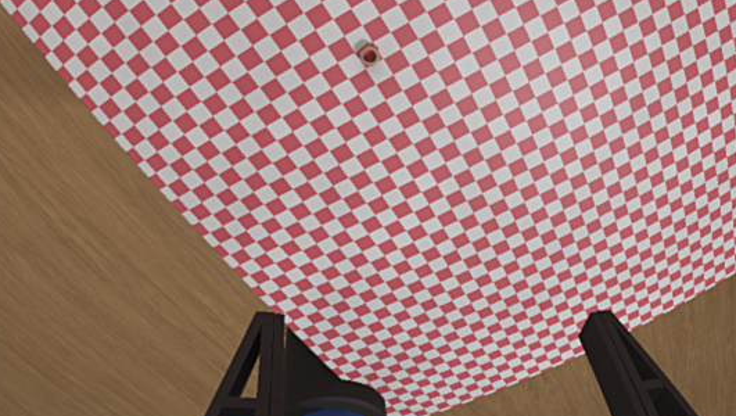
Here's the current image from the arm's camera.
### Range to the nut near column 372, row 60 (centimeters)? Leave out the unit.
26.5

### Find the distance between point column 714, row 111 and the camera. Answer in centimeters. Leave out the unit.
29.8

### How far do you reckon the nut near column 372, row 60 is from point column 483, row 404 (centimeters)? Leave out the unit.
168.4

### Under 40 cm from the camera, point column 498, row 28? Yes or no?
Yes

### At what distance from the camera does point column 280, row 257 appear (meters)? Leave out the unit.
0.339

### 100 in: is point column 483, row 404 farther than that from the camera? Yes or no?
No

